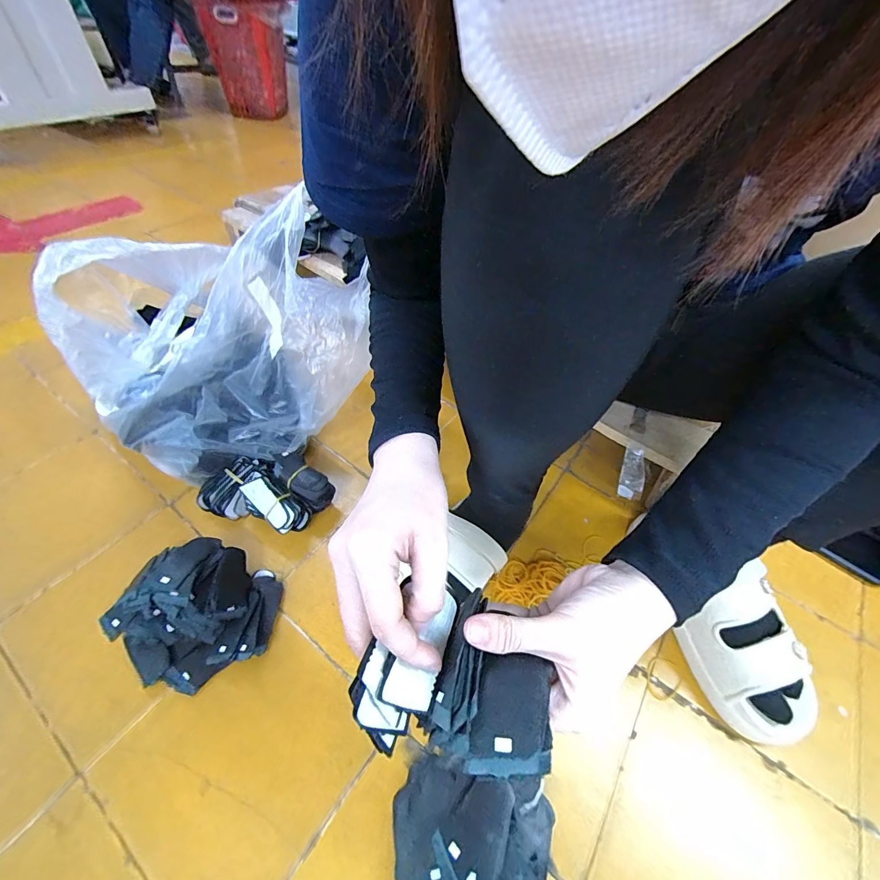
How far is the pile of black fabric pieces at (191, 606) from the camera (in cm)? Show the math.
Opposite edges: (140, 680), (275, 575)
Real span ~ 18.7 cm
Span in pixels = sqrt((275 - 140)**2 + (680 - 575)**2) = 171 px
Focal length ~ 390 px
Depth = focal length * real span / span in pixels = 390 * 18.7 / 171 = 42.6 cm
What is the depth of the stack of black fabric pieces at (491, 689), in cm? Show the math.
Opposite edges: (478, 590), (478, 775)
Real span ~ 10.1 cm
Span in pixels = 775 - 590 = 185 px
Depth = focal length * real span / span in pixels = 390 * 10.1 / 185 = 21.3 cm
